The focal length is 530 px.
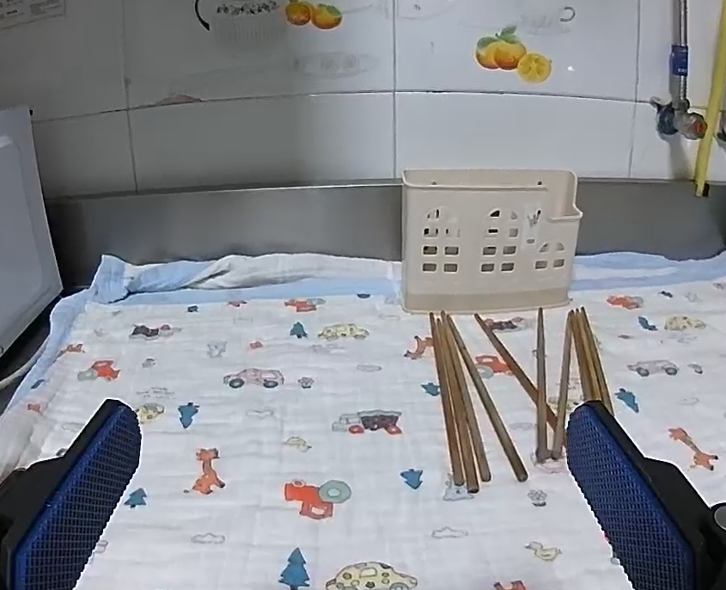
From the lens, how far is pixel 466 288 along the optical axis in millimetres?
555

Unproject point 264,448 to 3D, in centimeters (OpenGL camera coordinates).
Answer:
(-7.4, -11.6, -38.4)

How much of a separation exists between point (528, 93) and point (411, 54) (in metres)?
0.155

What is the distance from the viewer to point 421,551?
30.0cm

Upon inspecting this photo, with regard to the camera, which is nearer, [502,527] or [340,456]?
[502,527]

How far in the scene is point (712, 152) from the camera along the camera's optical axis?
2.107ft

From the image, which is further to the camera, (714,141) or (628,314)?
(714,141)

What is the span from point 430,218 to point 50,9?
536 mm

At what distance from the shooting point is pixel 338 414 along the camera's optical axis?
16.62 inches

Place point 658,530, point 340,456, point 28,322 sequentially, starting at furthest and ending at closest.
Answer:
point 28,322
point 340,456
point 658,530

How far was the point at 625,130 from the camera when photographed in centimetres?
62.6

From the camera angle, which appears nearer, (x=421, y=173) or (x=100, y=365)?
(x=100, y=365)

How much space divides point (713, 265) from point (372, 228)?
499mm

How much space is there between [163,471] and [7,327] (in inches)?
10.88

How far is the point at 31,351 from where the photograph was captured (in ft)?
1.635

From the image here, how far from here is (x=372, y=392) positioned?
0.449m

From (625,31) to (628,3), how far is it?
0.040 m

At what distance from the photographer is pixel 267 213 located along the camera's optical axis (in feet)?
2.038

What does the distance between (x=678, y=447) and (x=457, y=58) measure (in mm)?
481

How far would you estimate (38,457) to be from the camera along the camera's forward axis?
1.155 ft

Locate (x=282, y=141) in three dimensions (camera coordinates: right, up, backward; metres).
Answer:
(-0.097, 0.184, -0.613)

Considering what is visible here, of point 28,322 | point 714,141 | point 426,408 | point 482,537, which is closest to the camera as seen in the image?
point 482,537

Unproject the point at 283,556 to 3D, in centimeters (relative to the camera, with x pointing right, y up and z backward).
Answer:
(-4.8, -16.2, -29.7)
